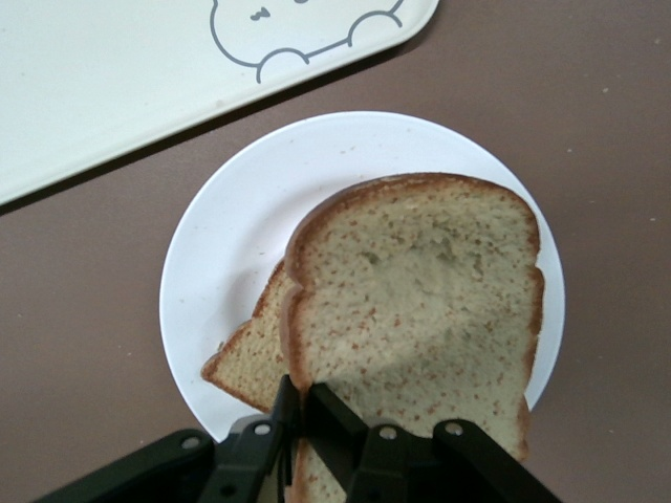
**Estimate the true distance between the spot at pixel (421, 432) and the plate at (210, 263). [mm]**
143

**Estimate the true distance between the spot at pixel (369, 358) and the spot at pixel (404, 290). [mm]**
29

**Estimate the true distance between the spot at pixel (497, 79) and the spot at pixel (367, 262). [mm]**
163

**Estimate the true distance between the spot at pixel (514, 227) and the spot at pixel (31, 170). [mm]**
273

